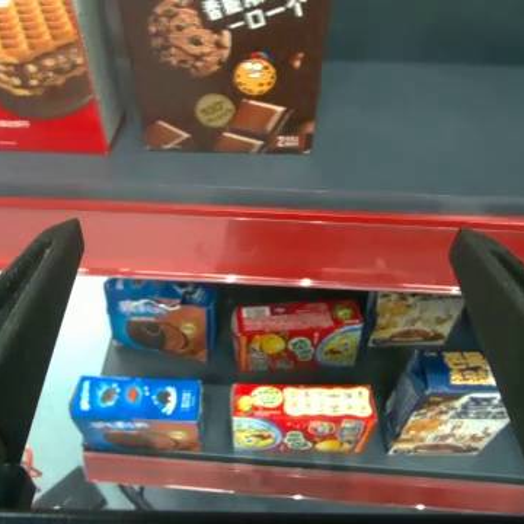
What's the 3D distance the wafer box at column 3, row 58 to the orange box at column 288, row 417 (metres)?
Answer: 0.410 m
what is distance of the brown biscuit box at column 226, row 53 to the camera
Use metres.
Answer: Roughly 0.216 m from the viewpoint.
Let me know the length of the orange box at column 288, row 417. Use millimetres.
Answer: close to 149 mm
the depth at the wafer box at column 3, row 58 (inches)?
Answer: Approximately 8.8 in.
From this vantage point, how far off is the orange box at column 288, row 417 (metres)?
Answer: I'd estimate 0.497 m.
